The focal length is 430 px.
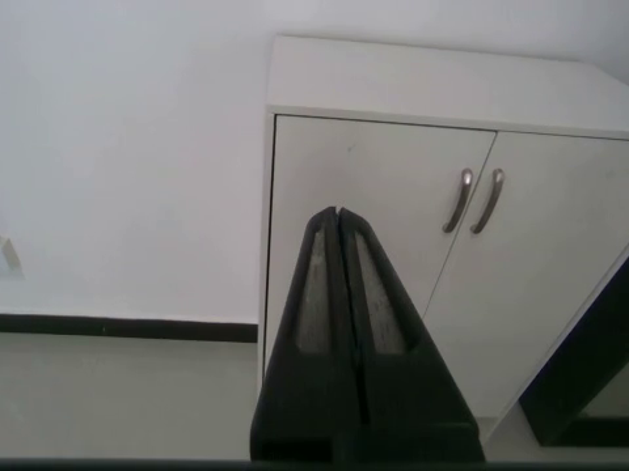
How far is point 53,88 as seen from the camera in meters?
0.462

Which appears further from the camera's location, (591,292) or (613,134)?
(591,292)

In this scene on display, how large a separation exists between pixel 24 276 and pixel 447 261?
600 millimetres

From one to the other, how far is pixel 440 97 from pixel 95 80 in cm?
36.1

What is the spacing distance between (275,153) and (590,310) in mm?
484

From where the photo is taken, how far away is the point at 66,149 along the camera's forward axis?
1.662ft

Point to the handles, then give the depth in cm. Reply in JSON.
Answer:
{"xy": [493, 202], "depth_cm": 35.1}

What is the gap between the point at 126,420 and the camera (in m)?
0.619

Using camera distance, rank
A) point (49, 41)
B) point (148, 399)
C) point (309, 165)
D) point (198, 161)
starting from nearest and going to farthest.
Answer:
1. point (309, 165)
2. point (49, 41)
3. point (198, 161)
4. point (148, 399)

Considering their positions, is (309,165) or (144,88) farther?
(144,88)

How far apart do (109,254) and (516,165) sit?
1.743ft

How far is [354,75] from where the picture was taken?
1.175ft

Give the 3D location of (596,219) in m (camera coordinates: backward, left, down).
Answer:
(-0.376, -0.243, -0.014)

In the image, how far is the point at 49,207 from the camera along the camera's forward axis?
555 millimetres

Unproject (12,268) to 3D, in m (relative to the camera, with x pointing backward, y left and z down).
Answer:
(-0.611, 0.439, 0.049)

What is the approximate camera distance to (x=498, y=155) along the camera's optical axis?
13.00 inches

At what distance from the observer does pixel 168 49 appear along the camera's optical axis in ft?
1.461

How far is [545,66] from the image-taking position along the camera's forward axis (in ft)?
1.467
